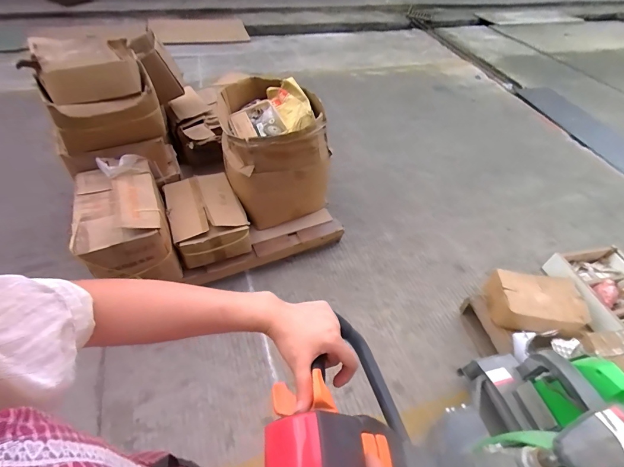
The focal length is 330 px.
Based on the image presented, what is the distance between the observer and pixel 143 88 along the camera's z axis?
1.37 m

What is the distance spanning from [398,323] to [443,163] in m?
1.23

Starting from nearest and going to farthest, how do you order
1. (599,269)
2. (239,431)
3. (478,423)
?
(478,423) < (239,431) < (599,269)

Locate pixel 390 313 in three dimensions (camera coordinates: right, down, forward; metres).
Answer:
(0.367, 0.372, 1.562)

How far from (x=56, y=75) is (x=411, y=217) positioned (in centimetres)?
178.2

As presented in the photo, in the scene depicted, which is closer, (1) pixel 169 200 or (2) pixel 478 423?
(2) pixel 478 423

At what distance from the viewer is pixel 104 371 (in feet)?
4.26

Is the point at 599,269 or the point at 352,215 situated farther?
the point at 352,215

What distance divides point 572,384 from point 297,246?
1164 mm

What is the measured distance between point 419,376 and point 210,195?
120.5 centimetres

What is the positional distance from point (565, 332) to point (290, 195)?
48.84 inches

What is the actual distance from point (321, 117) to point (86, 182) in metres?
1.04

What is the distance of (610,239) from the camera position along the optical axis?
1969 mm

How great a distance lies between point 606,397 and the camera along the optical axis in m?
0.81

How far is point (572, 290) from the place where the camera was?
135.6 centimetres

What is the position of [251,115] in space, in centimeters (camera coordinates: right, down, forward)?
(-28.2, -55.1, 156.7)

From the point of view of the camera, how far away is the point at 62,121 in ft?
4.42

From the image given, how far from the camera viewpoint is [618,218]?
2131 mm

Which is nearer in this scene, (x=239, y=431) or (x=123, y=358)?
(x=239, y=431)

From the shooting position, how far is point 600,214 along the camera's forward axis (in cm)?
215.0

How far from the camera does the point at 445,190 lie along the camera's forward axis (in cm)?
213.0

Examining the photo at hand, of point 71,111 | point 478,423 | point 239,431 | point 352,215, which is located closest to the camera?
point 478,423

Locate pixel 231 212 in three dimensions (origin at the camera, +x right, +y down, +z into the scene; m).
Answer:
(-0.381, -0.099, 1.574)
